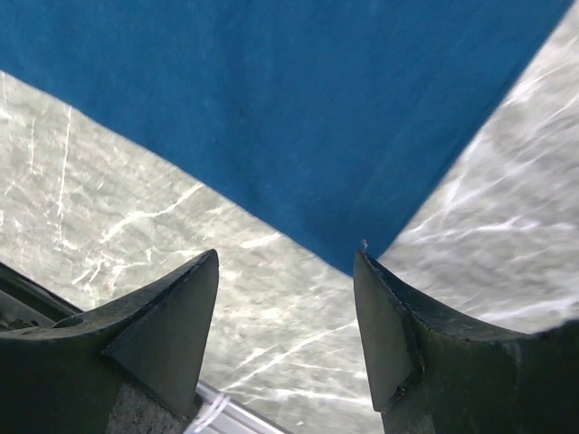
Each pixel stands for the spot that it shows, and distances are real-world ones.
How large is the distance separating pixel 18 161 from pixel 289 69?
0.188 m

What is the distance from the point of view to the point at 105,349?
0.064 meters

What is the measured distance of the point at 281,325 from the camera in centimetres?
23.6

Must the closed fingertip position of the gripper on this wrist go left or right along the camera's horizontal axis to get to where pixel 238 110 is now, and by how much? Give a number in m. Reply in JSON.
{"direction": "left", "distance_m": 0.023}

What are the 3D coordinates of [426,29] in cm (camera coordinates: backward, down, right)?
(-14.4, -7.6, 5.3)

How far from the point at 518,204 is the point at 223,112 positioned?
14.9cm

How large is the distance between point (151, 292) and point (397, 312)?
0.215 feet

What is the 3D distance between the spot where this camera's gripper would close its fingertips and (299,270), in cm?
6.5

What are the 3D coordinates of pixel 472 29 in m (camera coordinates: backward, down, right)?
(-0.140, -0.074, 0.070)

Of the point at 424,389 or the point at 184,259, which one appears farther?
the point at 184,259

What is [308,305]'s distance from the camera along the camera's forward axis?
22.3 centimetres

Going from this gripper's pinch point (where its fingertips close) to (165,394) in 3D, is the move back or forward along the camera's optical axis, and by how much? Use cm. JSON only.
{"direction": "back", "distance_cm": 5.8}

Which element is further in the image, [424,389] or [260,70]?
[260,70]

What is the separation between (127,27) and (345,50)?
10.6cm

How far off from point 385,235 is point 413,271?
0.028 meters

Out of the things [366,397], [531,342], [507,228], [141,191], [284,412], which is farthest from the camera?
[284,412]

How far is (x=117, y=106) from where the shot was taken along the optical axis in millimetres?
190

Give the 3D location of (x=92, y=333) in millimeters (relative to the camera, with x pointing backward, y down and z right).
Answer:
(-64, 21, -37)

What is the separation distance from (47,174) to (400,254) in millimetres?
222

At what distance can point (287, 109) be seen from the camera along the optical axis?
0.560ft

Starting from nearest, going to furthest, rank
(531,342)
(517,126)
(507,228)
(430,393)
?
(531,342)
(430,393)
(517,126)
(507,228)

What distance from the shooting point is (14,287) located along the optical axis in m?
0.282

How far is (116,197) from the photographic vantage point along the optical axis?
219 mm

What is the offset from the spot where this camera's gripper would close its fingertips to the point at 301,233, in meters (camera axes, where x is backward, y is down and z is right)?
(-0.050, -0.008, 0.008)

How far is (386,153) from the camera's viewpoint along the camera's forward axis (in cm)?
16.9

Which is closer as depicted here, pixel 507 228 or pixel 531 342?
pixel 531 342

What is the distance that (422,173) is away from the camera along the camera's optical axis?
169 millimetres
